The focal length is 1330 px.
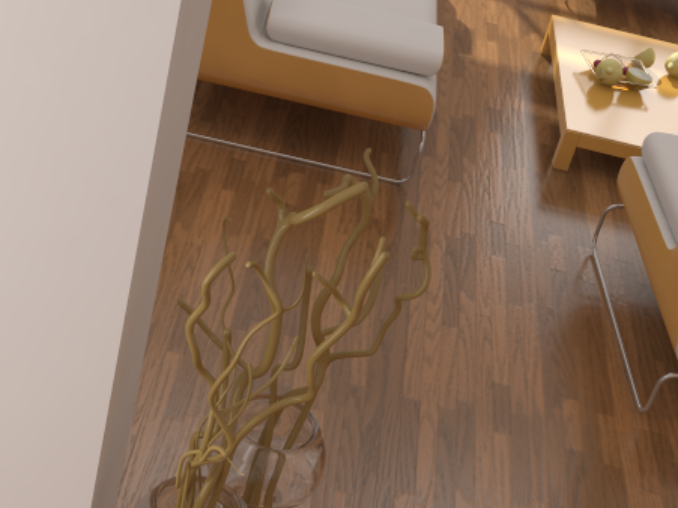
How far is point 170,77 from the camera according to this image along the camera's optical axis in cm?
161

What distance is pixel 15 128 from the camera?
1633 mm

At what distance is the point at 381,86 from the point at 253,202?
0.52 m

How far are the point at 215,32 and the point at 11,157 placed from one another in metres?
2.27

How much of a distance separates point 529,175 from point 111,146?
288 cm

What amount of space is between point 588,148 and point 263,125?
106 centimetres

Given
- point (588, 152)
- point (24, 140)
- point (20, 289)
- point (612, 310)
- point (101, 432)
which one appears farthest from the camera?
point (588, 152)

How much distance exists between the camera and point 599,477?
3.16 m

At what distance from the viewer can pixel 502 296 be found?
371 cm

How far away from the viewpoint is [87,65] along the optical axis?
158 cm

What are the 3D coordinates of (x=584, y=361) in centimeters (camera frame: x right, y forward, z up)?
(64, 354, -28)

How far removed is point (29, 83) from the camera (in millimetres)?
1599

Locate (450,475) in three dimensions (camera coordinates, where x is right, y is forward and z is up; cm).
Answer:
(25, 304, -50)

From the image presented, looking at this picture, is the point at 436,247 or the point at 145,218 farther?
the point at 436,247

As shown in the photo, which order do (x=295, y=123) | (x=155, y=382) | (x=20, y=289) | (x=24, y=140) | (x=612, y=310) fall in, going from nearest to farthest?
(x=24, y=140)
(x=20, y=289)
(x=155, y=382)
(x=612, y=310)
(x=295, y=123)

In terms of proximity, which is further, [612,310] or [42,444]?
[612,310]

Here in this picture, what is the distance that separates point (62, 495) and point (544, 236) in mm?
2369

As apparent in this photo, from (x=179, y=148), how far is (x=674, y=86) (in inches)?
129

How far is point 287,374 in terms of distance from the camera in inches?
126

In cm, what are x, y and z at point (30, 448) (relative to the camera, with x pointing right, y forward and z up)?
(-44, 191, -28)

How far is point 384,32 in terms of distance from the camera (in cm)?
398

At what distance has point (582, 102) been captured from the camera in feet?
14.9
